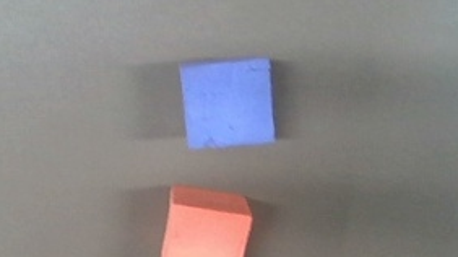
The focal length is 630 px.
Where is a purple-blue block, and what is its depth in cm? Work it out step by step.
Pixel: (226, 96)
Endpoints: (184, 107), (272, 100)
Size in pixels = sqrt((272 - 184)**2 + (107 - 100)**2) = 88 px
Actual size ~ 6.1 cm
Depth = focal length * actual size / size in pixels = 630 * 6.1 / 88 = 43.7 cm
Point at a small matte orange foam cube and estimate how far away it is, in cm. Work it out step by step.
Pixel: (208, 220)
Endpoints: (165, 234), (244, 247)
Size in pixels = sqrt((244 - 165)**2 + (247 - 234)**2) = 80 px
Actual size ~ 5.8 cm
Depth = focal length * actual size / size in pixels = 630 * 5.8 / 80 = 45.7 cm
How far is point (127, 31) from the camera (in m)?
0.492
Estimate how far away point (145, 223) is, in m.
0.522
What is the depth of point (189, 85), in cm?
43.9
